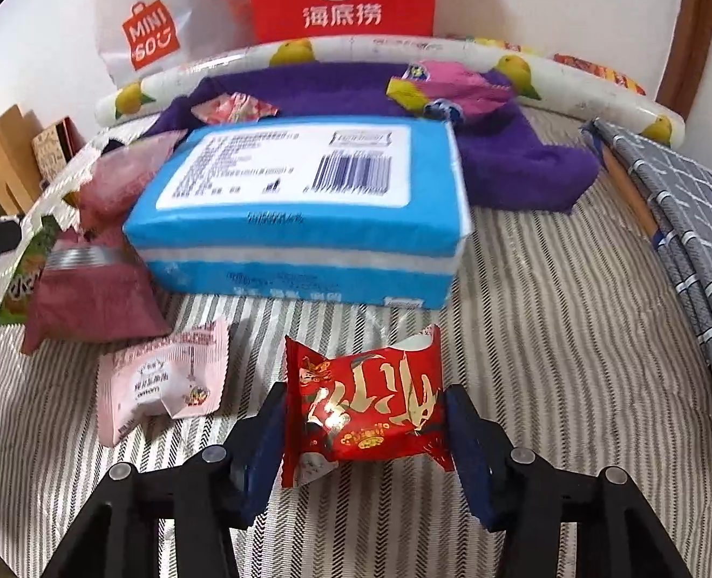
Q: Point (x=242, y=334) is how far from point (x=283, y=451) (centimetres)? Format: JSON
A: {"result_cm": 7.4}
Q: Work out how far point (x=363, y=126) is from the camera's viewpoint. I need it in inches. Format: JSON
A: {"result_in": 6.1}
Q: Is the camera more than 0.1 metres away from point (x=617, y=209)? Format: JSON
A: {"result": true}
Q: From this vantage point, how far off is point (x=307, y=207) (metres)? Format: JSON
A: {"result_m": 0.122}
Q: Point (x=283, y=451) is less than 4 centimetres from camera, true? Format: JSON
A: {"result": false}
